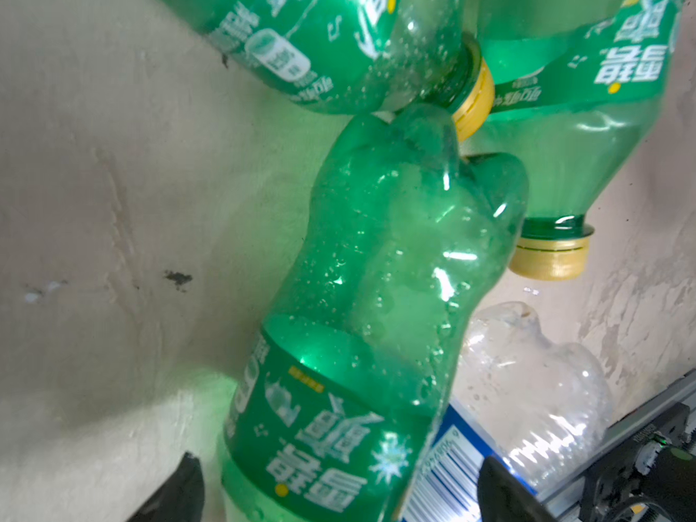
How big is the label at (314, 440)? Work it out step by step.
Actual size ≈ 5.2 cm
Edge pixels: (234, 397), (406, 490)
Size in the image = √((406 - 234)² + (490 - 397)²) = 196 px
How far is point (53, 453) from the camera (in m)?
0.106
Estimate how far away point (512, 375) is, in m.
0.127
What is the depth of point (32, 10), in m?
0.084
